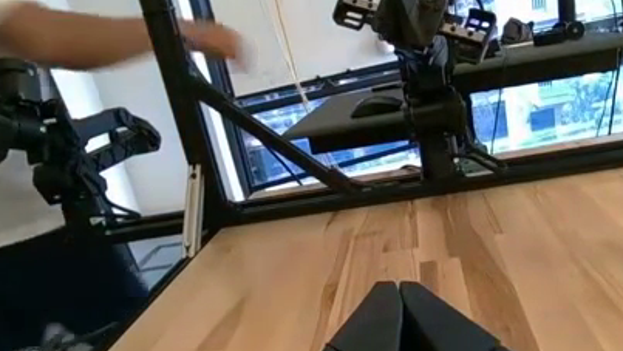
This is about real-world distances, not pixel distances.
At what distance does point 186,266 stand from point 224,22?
2691 mm

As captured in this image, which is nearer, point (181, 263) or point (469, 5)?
point (469, 5)

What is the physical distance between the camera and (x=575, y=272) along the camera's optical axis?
17.71 inches

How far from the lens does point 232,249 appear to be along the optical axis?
28.42 inches

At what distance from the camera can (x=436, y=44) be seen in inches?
23.88

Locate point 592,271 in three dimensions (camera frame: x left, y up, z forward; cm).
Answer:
(-26.6, -9.0, 44.5)

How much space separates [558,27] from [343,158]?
597 mm

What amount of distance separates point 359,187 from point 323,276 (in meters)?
0.24

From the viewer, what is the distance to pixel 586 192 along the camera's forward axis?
63.2 centimetres

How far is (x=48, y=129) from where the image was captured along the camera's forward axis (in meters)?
0.83

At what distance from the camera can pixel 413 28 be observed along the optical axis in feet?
1.78

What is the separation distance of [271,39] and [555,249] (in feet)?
9.39

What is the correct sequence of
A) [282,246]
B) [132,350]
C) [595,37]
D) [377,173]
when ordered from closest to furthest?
[132,350], [282,246], [377,173], [595,37]

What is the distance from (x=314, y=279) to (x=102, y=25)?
502 mm

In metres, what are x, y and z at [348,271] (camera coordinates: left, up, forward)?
(-0.044, -0.110, 0.568)

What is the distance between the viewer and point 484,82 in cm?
104.5

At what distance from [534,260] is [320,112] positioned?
1.01 m

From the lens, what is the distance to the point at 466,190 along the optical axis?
0.74 meters

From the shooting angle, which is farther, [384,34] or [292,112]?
[292,112]

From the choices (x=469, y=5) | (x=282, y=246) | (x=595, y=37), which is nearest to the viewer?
(x=469, y=5)

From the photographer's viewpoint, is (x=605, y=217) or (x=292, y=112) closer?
(x=605, y=217)

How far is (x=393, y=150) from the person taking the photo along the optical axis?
114.4 cm

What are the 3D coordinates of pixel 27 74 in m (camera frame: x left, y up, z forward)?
(0.404, 0.142, 0.765)
